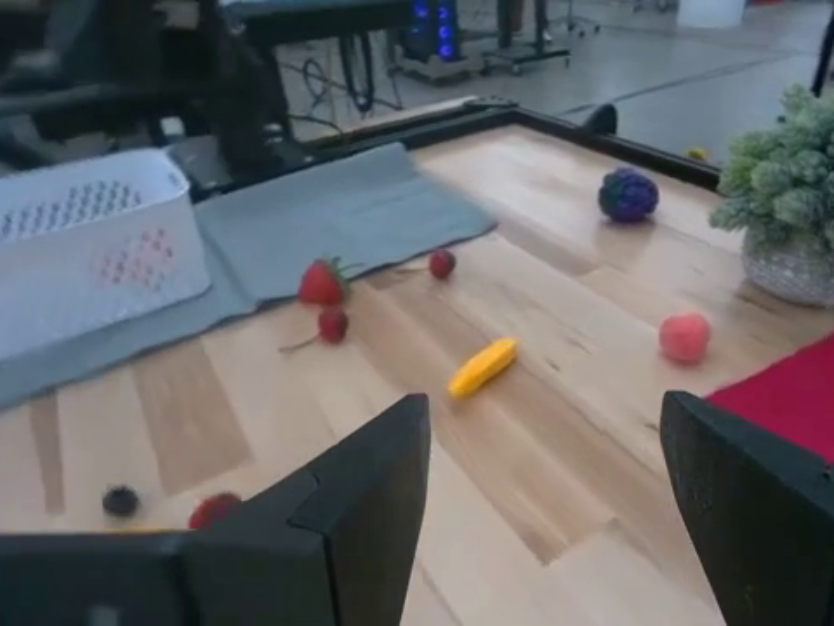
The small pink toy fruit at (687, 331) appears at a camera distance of 35.3 cm.
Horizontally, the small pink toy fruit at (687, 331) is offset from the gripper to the right.
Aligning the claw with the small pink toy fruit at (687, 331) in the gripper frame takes 11.0 cm right and 7.7 cm down.
